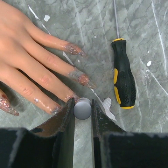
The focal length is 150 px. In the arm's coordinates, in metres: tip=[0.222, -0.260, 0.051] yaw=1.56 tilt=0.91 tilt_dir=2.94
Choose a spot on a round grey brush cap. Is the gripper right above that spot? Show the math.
Round grey brush cap: pixel (82, 109)
Where the gripper would land: (84, 102)
Gap right in the image: about -0.006 m
Gap up in the image: about -0.002 m
Image right, in the arm's axes = (cos(yaw), sin(yaw)) = (cos(1.56), sin(1.56)) = (0.011, 1.000)
Image up, in the arm's axes = (-sin(yaw), cos(yaw)) = (-1.000, 0.011)
Move = gap right * image right + gap up * image up = -0.006 * (0.011, 1.000) + (-0.002) * (-1.000, 0.011) = (0.002, -0.006) m
Goal = tip + move = (0.222, -0.260) + (0.002, -0.006) = (0.224, -0.266) m
Length of the move = sqrt(0.002^2 + (-0.006)^2) = 0.006 m
Lined up (within 0.02 m)? 0.006 < 0.02, so yes
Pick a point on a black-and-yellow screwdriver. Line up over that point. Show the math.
Black-and-yellow screwdriver: pixel (123, 78)
Where the gripper would land: (84, 102)
Gap right in the image: about 0.049 m
Gap up in the image: about 0.026 m
Image right, in the arm's axes = (cos(yaw), sin(yaw)) = (cos(1.56), sin(1.56)) = (0.011, 1.000)
Image up, in the arm's axes = (-sin(yaw), cos(yaw)) = (-1.000, 0.011)
Move = gap right * image right + gap up * image up = 0.049 * (0.011, 1.000) + 0.026 * (-1.000, 0.011) = (-0.025, 0.049) m
Goal = tip + move = (0.222, -0.260) + (-0.025, 0.049) = (0.197, -0.211) m
Length of the move = sqrt((-0.025)^2 + 0.049^2) = 0.055 m
Lined up to begin with (within 0.02 m)? 0.055 >= 0.02, so no
